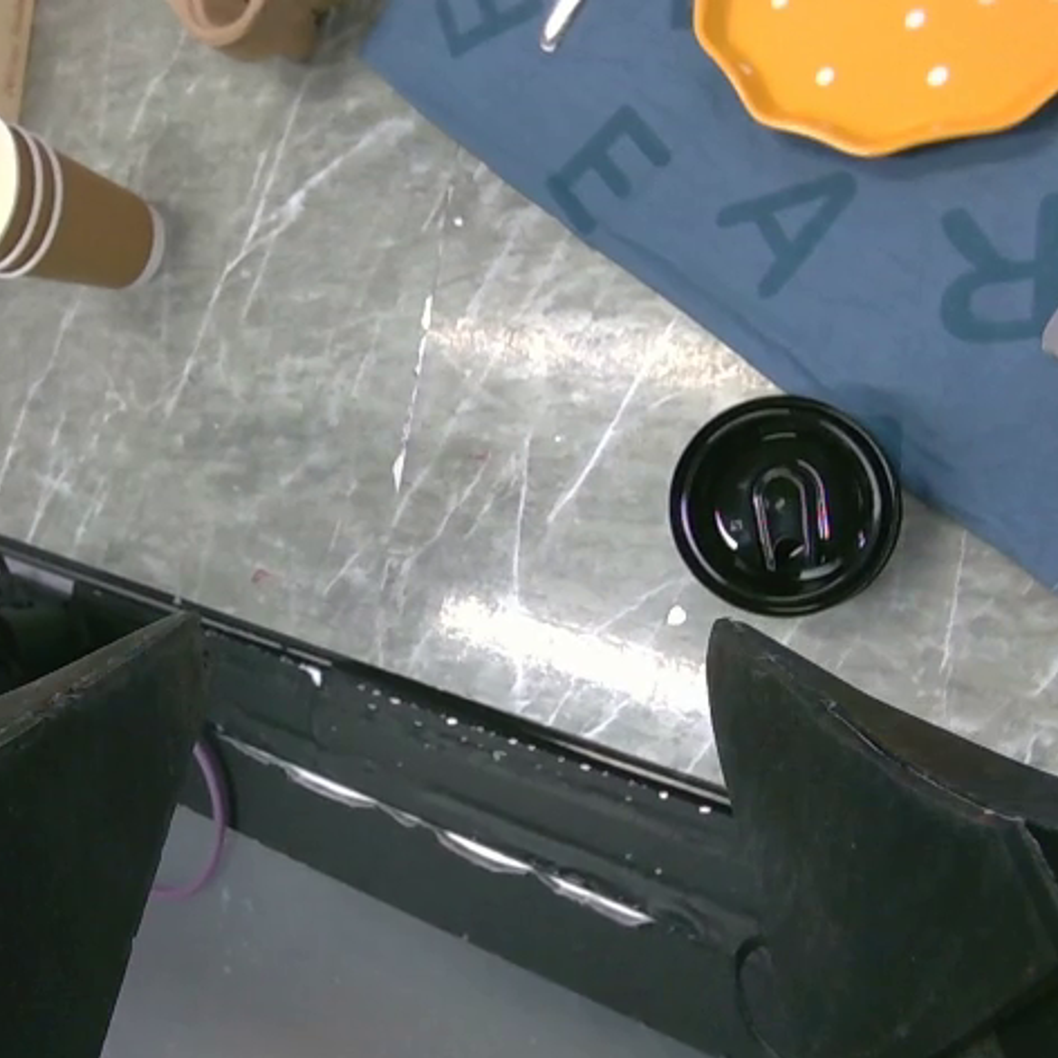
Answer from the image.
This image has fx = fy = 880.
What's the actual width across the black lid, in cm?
9.0 centimeters
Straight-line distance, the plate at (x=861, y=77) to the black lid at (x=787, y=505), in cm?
18.8 centimeters
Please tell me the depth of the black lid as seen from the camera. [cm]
37.0 centimeters
